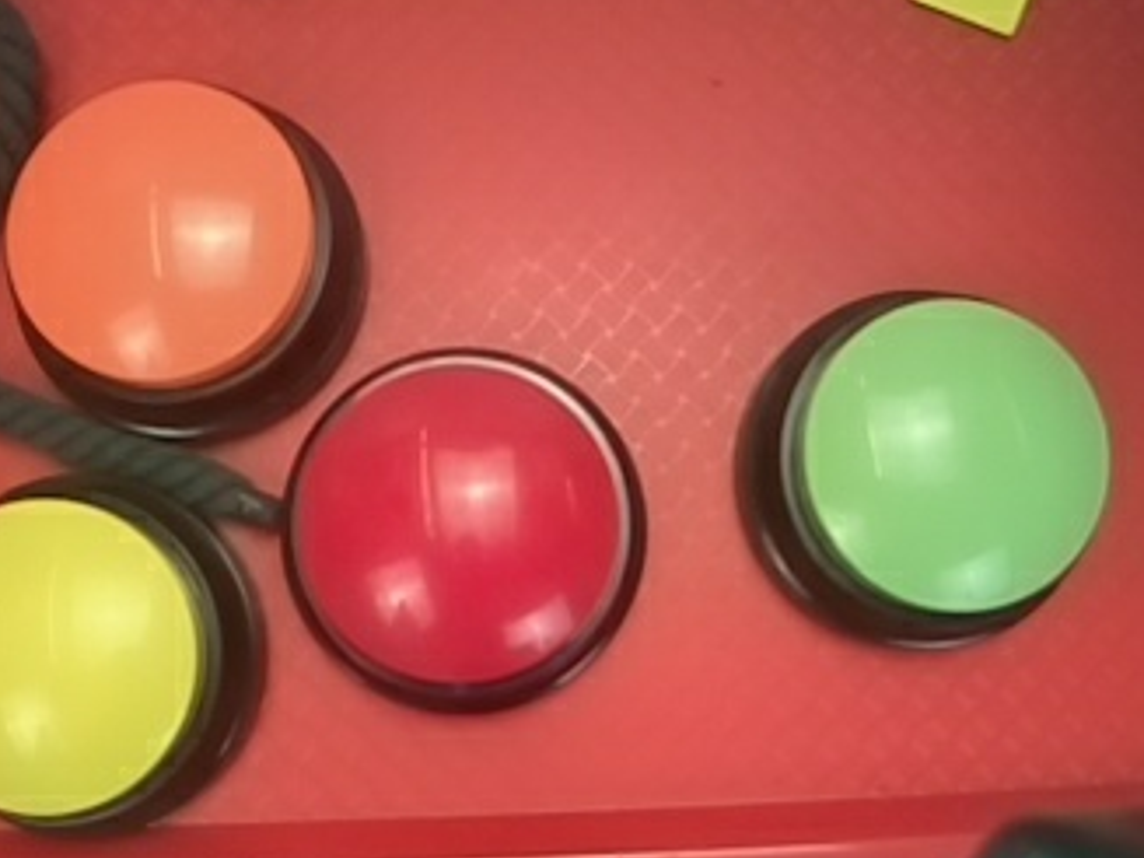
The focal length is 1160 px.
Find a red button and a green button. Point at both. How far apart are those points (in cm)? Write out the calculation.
Red button: pixel (463, 520), depth ~ 24.9 cm
Green button: pixel (939, 464), depth ~ 25.9 cm
Difference across the image ~ 10.7 cm
Depth difference = 25.9 - 24.9 = 1.0 cm
Distance = sqrt(difference across the image**2 + depth difference**2) = sqrt(10.7**2 + 1.0**2) = 10.7 cm
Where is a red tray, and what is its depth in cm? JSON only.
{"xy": [596, 15], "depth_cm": 28.9}
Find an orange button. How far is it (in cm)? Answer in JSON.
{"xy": [169, 246], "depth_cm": 24.9}
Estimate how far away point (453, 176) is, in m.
0.285
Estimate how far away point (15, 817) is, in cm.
24.4
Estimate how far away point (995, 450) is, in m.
0.260
